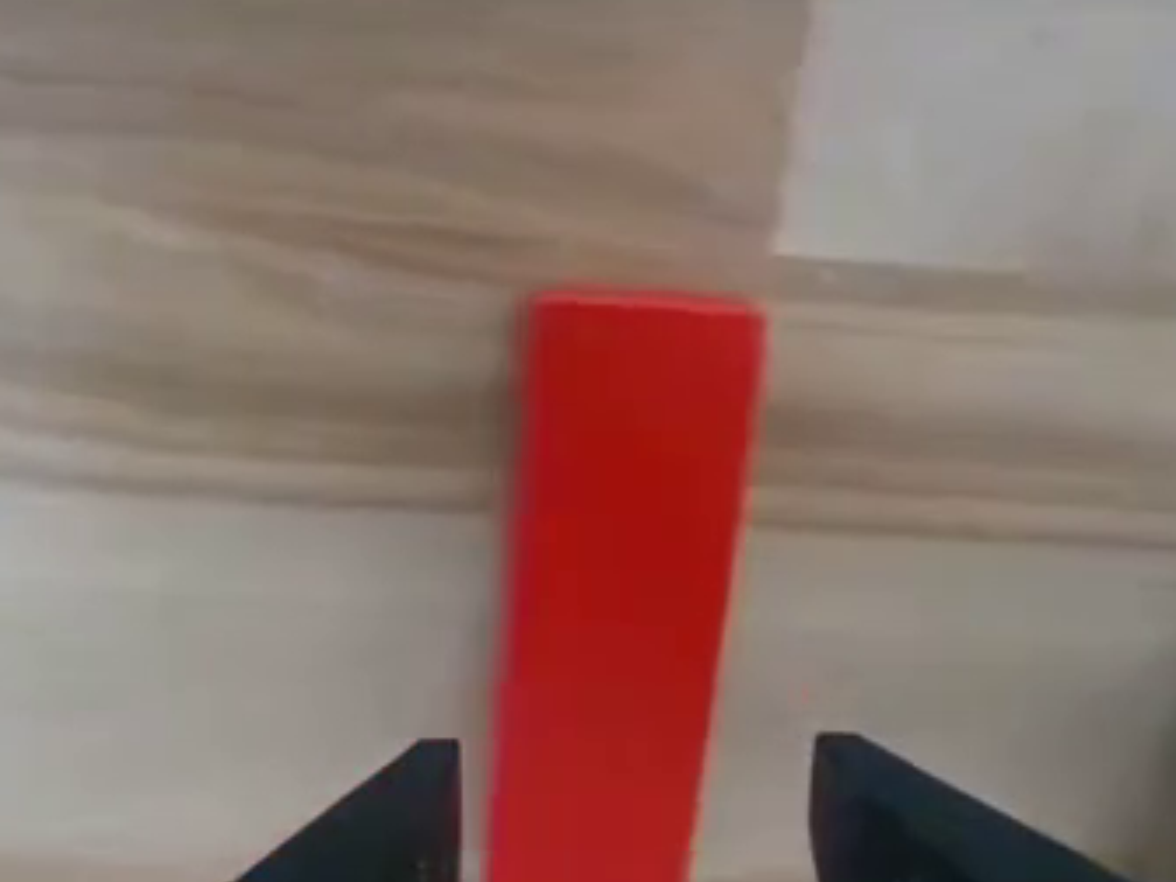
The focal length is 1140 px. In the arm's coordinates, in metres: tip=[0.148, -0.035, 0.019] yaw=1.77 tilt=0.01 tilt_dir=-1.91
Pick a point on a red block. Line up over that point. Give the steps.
Red block: pixel (642, 362)
Where the gripper would land: (636, 665)
Gap right in the picture ~ 0.000 m
Gap up in the picture ~ 0.036 m
Picture right, in the arm's axes = (cos(yaw), sin(yaw)) = (cos(1.77), sin(1.77)) = (-0.198, 0.980)
Picture up, in the arm's axes = (-sin(yaw), cos(yaw)) = (-0.980, -0.198)
Move = gap right * picture right + gap up * picture up = 0.000 * (-0.198, 0.980) + 0.036 * (-0.980, -0.198) = (-0.035, -0.007) m
Goal = tip + move = (0.148, -0.035) + (-0.035, -0.007) = (0.113, -0.042) m
Distance to move = sqrt((-0.035)**2 + (-0.007)**2) = 0.036 m
Lined up before moving (within 0.02 m)? 0.036 >= 0.02, so no
